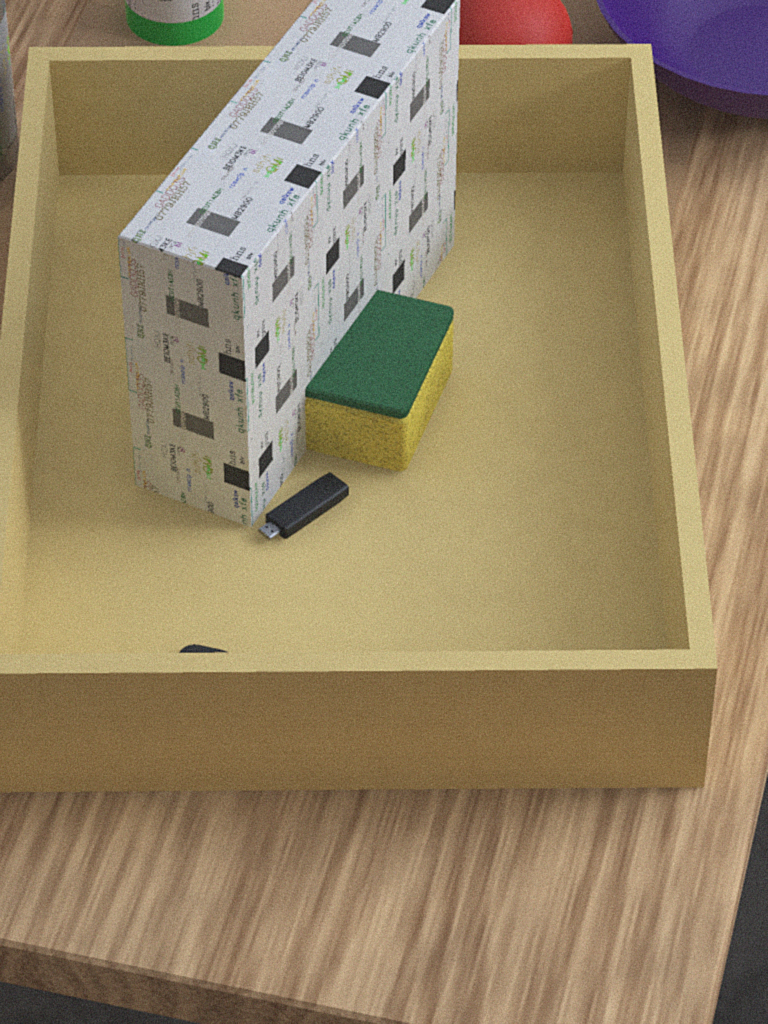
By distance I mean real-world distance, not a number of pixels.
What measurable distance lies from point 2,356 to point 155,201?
10.6 centimetres

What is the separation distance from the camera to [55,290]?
1.606 metres

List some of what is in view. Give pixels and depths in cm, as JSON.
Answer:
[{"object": "box", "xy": [285, 243], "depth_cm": 142.2}]

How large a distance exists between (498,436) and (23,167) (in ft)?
0.831

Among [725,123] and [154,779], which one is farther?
[725,123]

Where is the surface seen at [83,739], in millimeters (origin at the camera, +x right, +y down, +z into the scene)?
(-123, 93, 1373)

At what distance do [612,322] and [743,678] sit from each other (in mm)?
224

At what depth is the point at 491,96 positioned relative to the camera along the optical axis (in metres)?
1.631

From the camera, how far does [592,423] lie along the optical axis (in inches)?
60.80

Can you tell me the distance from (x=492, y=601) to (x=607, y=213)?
0.264m

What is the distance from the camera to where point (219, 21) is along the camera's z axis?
1.749 meters

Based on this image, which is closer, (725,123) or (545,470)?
(545,470)

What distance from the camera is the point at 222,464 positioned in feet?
4.845

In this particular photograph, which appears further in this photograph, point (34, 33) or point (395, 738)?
point (34, 33)

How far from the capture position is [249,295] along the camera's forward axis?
1.403 meters

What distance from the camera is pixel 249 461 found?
146.8 centimetres

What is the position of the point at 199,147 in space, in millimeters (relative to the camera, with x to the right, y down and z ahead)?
(-79, -157, 1447)

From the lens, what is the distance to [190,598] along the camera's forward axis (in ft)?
4.817
